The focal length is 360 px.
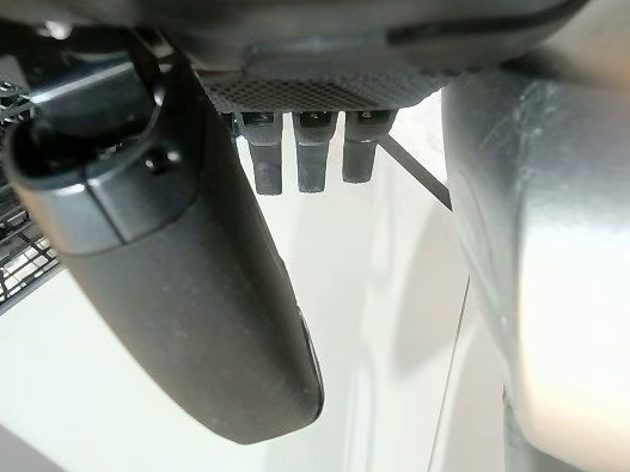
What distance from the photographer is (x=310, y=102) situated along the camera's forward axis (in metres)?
0.091

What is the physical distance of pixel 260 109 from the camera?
99mm

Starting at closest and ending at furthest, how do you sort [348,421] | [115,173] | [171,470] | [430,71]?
1. [115,173]
2. [430,71]
3. [171,470]
4. [348,421]

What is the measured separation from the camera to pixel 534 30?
5.2cm

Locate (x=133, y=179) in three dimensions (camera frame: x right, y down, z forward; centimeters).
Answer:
(-2.3, -0.7, 4.4)

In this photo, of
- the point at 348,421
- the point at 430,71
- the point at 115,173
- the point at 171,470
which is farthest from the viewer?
the point at 348,421

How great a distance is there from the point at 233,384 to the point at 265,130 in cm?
10.0

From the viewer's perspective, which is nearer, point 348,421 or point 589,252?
point 589,252

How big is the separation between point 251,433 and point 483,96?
8.5cm

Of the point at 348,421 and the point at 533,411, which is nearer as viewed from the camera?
the point at 533,411

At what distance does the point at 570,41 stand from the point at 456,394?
54.7cm

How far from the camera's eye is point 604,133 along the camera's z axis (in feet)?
0.171

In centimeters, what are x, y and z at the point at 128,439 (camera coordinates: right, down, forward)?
(-14.8, 16.2, 26.9)

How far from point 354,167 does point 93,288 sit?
13.5 cm

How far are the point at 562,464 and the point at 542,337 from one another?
22.2 cm

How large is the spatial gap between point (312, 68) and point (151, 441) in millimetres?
321

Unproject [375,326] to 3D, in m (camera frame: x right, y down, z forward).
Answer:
(0.086, 0.128, 0.509)

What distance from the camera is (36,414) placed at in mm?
245

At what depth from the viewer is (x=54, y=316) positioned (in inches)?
11.57

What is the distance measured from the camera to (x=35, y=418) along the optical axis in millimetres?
243

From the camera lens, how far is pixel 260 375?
7.0 centimetres

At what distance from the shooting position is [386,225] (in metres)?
0.678

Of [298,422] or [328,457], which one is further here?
[328,457]
